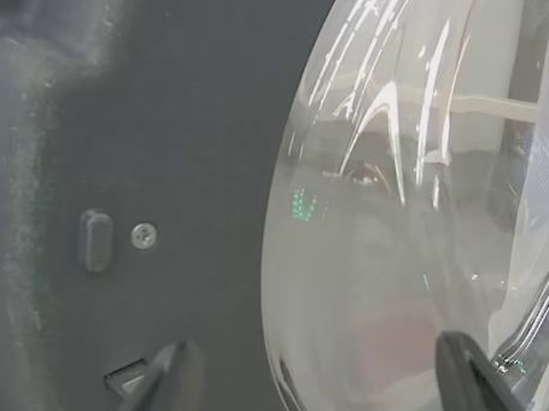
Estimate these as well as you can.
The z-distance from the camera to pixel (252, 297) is 17.8 centimeters.
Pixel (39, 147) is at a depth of 13.3 centimeters.
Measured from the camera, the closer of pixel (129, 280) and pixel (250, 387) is pixel (129, 280).
